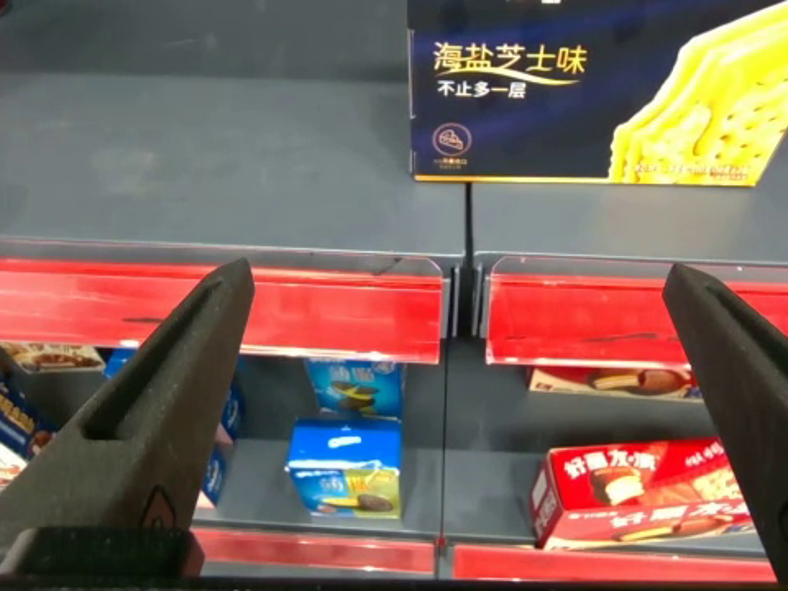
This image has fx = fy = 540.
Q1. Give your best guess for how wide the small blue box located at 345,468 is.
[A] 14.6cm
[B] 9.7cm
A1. B

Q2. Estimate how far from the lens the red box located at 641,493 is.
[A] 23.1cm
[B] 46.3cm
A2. B

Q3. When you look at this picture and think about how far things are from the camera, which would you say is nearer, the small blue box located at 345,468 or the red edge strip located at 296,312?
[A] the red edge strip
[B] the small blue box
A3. A

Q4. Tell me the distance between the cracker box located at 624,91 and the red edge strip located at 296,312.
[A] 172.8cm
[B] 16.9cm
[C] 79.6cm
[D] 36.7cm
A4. B

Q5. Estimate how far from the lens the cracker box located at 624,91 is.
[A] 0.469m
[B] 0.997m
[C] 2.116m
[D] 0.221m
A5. D

